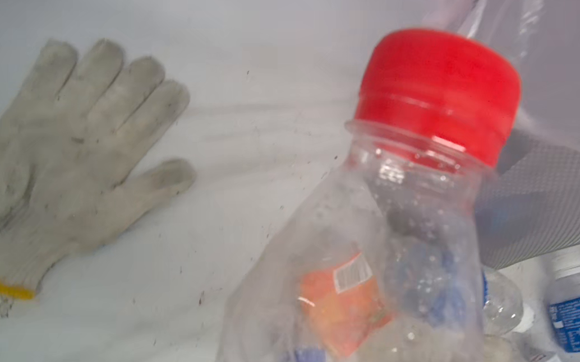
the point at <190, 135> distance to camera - 0.372 metres
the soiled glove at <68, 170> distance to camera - 0.330 metres
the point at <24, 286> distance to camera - 0.288 metres
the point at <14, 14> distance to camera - 0.389 metres
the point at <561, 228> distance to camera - 0.248 metres
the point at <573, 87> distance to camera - 0.167 metres
